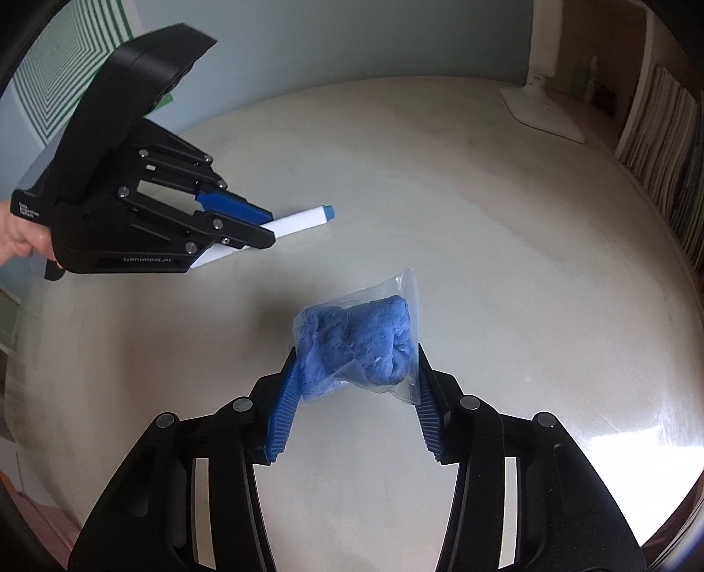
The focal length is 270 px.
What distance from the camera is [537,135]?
0.792 ft

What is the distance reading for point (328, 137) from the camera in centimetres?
26.8

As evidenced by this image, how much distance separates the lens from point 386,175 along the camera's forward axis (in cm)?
22.1

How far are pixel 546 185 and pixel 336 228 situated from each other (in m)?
0.20

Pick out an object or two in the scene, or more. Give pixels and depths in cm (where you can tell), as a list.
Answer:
- green striped poster [66,66]
- marker [304,218]: 18.7 cm

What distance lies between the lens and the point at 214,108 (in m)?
0.39

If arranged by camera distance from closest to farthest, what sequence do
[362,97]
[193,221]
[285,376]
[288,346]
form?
1. [285,376]
2. [193,221]
3. [288,346]
4. [362,97]

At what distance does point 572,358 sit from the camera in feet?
0.41

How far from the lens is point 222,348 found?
160 millimetres

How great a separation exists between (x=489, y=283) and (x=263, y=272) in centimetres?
15.4

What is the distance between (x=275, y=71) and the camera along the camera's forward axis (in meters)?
0.35

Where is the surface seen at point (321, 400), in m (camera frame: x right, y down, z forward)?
(-0.019, 0.063, 0.138)

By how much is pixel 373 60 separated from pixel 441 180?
336 mm

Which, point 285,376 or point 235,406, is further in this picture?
point 285,376

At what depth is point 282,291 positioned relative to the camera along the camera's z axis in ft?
0.57

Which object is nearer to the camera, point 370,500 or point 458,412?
point 458,412

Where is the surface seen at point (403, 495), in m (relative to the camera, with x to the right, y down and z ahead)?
(0.024, 0.107, 0.106)

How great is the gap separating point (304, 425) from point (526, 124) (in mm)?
403
